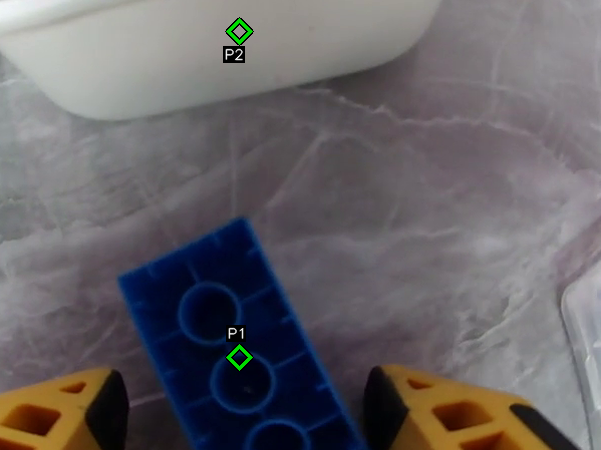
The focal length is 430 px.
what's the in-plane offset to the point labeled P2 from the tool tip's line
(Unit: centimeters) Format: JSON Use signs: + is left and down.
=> {"left_cm": 0.4, "down_cm": -7.2}
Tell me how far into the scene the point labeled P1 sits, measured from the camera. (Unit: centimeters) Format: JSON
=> {"estimate_cm": 7.8}
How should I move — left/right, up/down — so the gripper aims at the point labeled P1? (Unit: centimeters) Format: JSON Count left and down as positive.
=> {"left_cm": 0.4, "down_cm": -1.8}
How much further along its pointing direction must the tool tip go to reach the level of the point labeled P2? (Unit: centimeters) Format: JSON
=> {"estimate_cm": 3.4}
